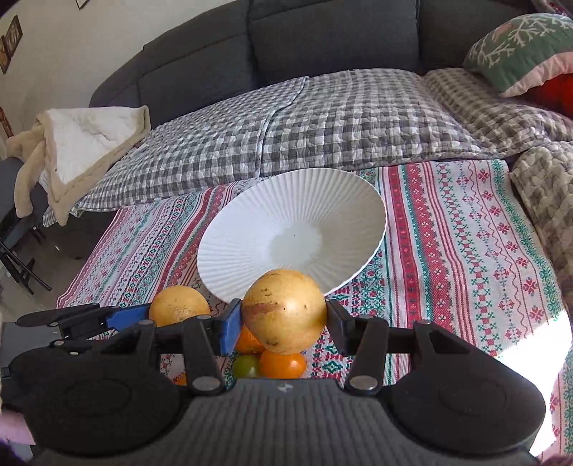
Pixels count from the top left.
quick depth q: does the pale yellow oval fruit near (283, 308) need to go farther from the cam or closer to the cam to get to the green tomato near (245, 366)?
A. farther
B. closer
A
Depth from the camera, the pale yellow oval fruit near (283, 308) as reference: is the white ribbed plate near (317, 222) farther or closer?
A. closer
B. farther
B
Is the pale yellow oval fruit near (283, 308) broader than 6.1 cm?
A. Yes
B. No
B
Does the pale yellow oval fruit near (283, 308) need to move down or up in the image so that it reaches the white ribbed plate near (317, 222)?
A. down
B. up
B
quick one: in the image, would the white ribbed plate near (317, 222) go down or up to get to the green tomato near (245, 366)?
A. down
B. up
A
